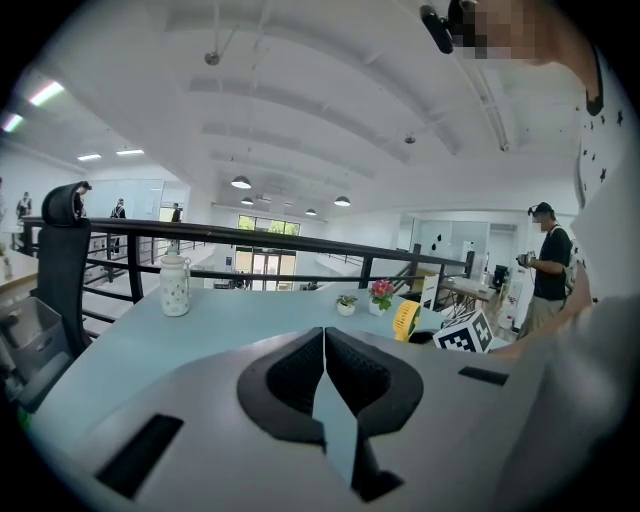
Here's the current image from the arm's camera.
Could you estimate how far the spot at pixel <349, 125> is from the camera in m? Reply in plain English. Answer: I'd estimate 2.77 m.
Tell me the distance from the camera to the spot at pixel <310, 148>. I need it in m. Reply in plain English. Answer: Its depth is about 3.82 m.
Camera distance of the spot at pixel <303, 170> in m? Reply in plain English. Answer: Somewhere near 4.93 m.
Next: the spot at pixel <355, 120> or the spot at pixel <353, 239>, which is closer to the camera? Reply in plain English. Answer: the spot at pixel <355, 120>
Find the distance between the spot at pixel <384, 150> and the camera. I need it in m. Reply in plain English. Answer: Approximately 3.32 m.
